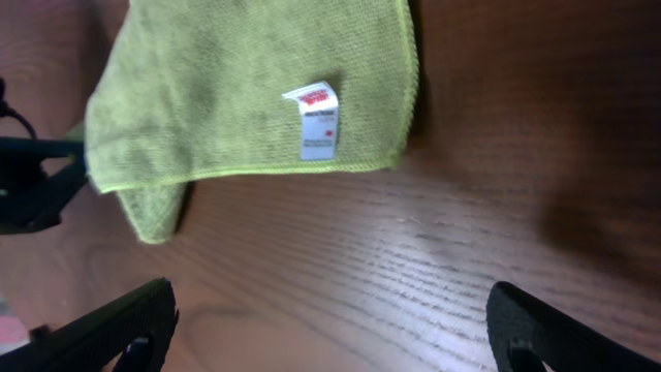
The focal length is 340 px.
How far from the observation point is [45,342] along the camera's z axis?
5.9cm

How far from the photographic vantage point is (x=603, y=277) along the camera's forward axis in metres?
0.10

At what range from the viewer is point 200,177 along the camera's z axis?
0.21 meters

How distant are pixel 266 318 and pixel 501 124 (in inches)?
6.39

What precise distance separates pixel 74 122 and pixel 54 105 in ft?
0.22

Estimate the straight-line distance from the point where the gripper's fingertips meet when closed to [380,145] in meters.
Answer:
0.06

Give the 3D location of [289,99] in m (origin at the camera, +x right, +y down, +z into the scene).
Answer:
(-0.018, -0.041, 0.161)

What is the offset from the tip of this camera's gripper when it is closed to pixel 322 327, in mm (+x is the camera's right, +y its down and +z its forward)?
(-2, 38, 77)

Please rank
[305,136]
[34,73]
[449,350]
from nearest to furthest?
[449,350] < [305,136] < [34,73]

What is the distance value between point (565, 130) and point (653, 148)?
20 millimetres

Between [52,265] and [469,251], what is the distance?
581 mm

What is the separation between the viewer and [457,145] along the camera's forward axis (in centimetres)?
12.0

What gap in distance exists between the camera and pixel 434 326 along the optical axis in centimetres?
13.4

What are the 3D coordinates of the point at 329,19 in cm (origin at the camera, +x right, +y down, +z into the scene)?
(0.1, -7.1, 14.3)

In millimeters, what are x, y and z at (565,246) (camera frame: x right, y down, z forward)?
(75, 19, 104)

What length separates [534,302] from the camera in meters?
0.08

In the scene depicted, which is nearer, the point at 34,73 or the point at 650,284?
the point at 650,284

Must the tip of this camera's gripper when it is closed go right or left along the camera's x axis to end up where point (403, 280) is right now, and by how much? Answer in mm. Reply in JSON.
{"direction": "right", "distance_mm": 32}

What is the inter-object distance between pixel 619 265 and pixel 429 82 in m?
0.08

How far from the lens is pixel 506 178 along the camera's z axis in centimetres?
11.2

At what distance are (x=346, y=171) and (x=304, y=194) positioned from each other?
3.5cm

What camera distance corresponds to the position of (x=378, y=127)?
0.432 ft

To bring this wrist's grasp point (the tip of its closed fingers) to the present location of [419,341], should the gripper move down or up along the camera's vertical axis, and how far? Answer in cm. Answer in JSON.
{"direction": "down", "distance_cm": 3.1}

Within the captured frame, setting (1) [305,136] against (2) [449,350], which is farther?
(1) [305,136]

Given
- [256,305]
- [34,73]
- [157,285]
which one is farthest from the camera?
[34,73]

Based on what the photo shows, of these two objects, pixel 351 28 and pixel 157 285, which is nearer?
pixel 157 285

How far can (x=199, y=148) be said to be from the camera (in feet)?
0.67
